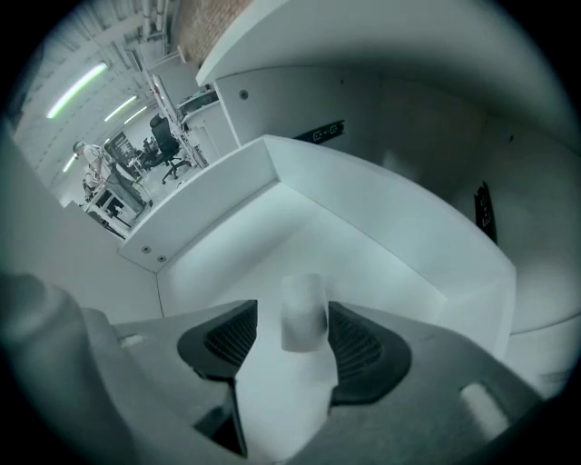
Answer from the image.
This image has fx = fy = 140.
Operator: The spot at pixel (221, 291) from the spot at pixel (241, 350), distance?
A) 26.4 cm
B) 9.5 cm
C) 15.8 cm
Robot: C
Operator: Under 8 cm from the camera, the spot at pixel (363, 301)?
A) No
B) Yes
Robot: A
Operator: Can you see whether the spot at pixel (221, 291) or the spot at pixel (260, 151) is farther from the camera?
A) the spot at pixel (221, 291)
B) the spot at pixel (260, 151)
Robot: B
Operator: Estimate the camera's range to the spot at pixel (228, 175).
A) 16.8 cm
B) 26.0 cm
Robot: B
